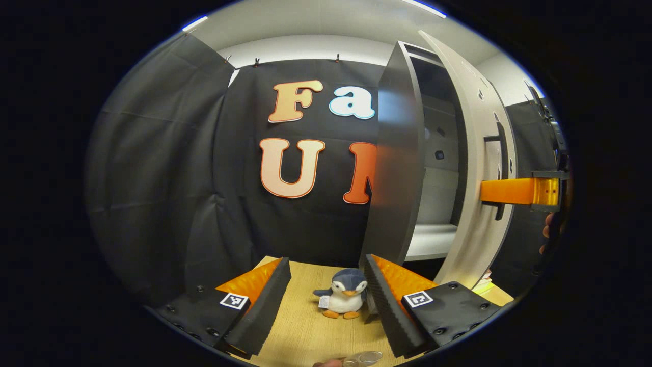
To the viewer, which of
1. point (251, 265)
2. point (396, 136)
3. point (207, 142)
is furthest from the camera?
point (251, 265)

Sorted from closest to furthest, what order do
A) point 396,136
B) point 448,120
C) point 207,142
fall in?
point 396,136, point 448,120, point 207,142

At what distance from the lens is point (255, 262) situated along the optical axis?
33.57 inches

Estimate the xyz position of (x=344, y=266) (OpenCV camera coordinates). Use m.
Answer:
(0.103, 0.471, 0.739)

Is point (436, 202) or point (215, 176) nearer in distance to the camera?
point (436, 202)

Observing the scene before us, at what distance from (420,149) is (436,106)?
53.5 centimetres

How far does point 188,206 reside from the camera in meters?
0.562

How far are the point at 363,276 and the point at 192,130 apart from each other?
971mm

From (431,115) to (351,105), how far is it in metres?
0.404

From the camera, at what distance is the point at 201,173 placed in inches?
25.26

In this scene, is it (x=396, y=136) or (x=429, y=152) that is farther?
(x=429, y=152)

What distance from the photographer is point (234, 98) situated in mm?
737

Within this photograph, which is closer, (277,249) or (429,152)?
(429,152)

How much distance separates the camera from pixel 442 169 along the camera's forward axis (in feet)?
1.657

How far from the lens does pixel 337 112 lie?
737 mm

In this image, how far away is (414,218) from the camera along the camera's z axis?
0.251 meters

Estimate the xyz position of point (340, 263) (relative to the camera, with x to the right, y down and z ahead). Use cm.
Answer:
(8.4, 44.6, 74.1)

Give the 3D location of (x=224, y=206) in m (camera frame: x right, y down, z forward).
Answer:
(-0.527, 0.124, 0.740)

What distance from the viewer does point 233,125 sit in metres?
0.745

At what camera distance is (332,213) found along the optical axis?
726 mm

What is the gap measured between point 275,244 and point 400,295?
82.4 cm

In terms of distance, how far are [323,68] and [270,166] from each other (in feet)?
2.521

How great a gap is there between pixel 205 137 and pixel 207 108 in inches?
7.82
